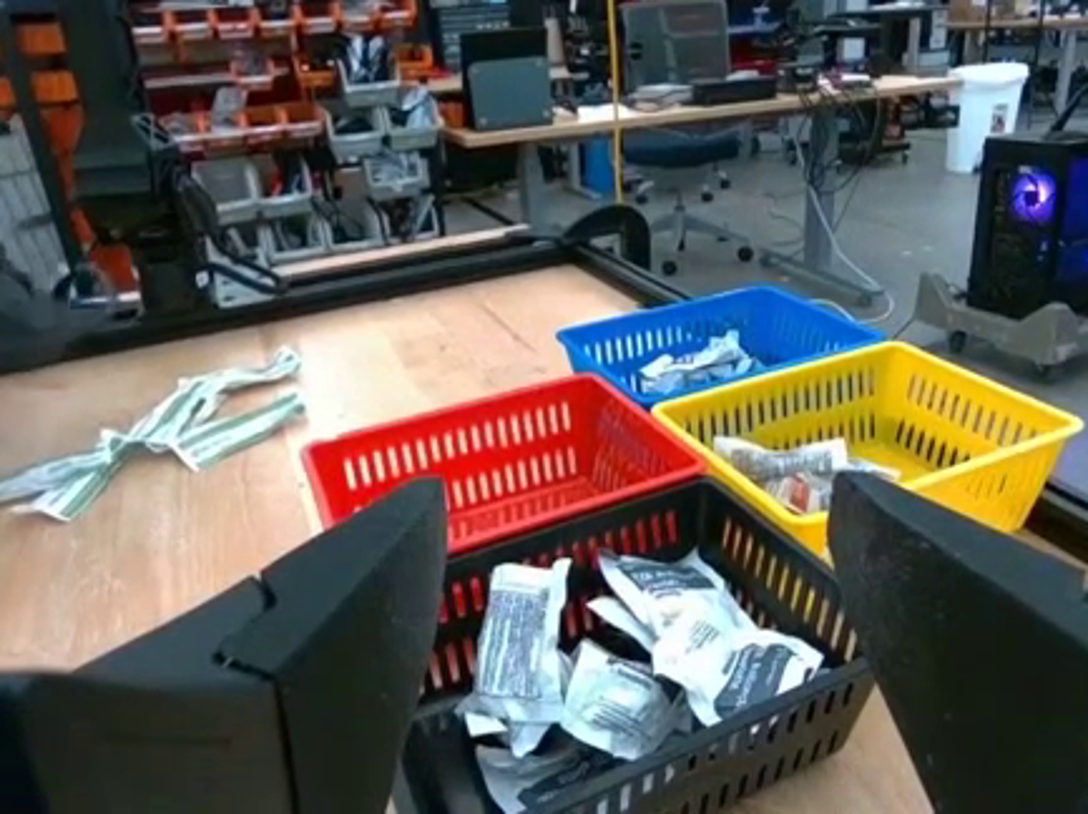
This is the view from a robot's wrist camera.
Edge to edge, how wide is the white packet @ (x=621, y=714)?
3.4 centimeters
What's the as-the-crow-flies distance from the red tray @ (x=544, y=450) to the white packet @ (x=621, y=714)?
18.2 centimeters
